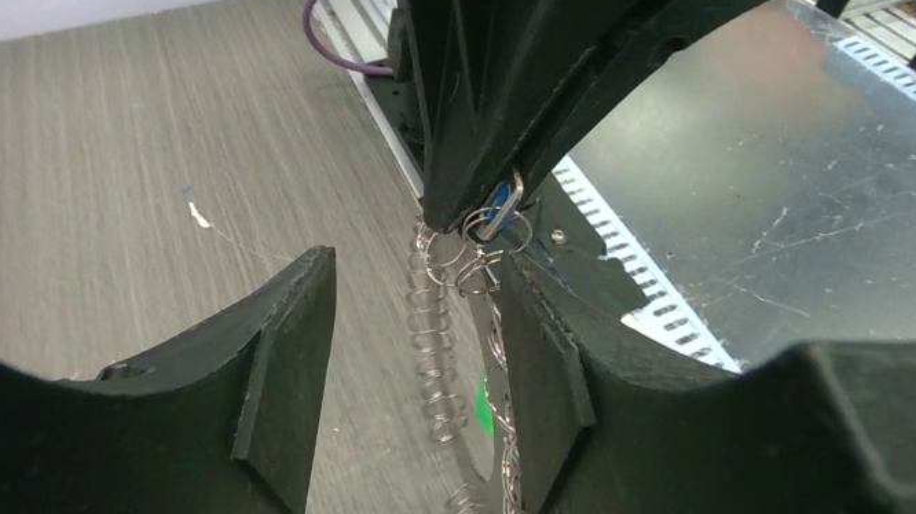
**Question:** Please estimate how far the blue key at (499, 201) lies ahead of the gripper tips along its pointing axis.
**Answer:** approximately 2.0 cm

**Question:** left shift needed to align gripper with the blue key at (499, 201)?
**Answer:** no

